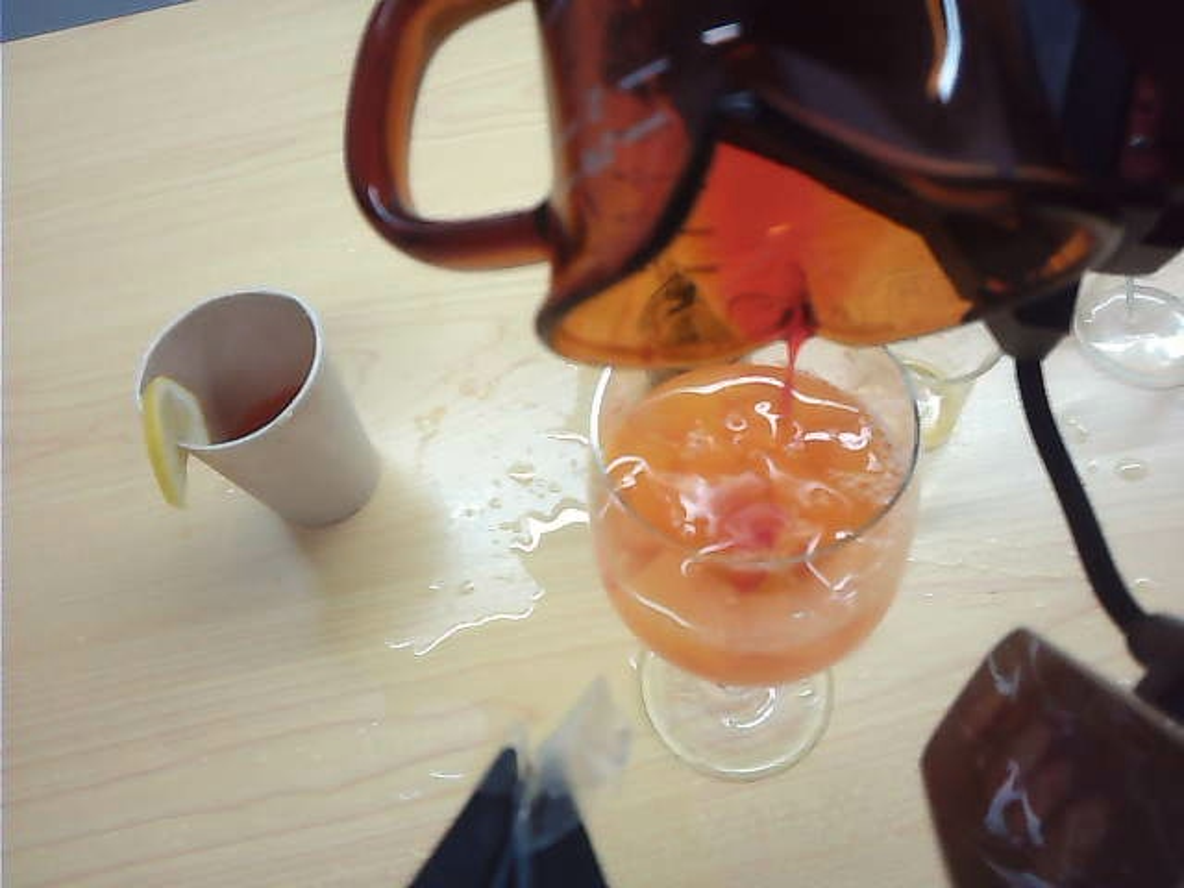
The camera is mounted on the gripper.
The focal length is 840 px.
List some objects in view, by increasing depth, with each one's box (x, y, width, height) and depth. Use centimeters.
- stemmed glass: [590, 340, 329, 439]; 18.7 cm
- lemon slice: [142, 376, 67, 131]; 30.6 cm
- white paper cup: [137, 290, 242, 235]; 31.6 cm
- stemmed glass: [1073, 276, 111, 112]; 39.9 cm

